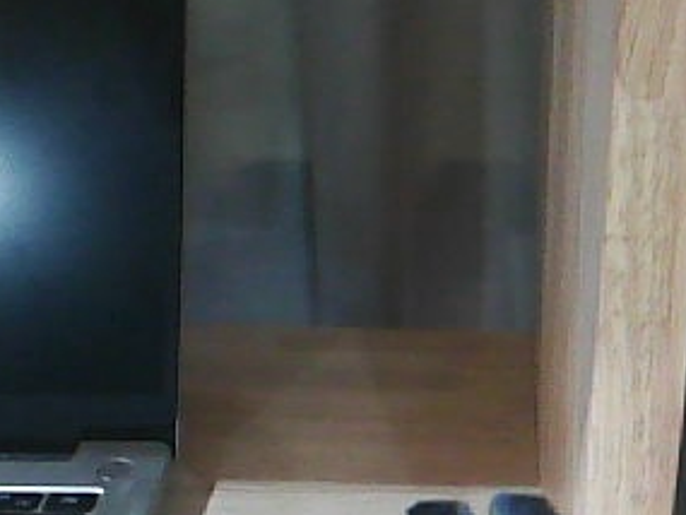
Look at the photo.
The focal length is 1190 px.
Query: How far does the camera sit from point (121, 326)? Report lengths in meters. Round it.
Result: Close to 0.47 m.
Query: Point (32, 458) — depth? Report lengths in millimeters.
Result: 460 mm from the camera.
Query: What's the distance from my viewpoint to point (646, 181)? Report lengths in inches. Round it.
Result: I'd say 9 in.
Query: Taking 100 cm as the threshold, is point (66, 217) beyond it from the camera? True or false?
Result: false
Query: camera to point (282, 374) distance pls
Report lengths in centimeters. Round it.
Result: Its depth is about 56 cm.
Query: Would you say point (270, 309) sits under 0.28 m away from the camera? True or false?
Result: false
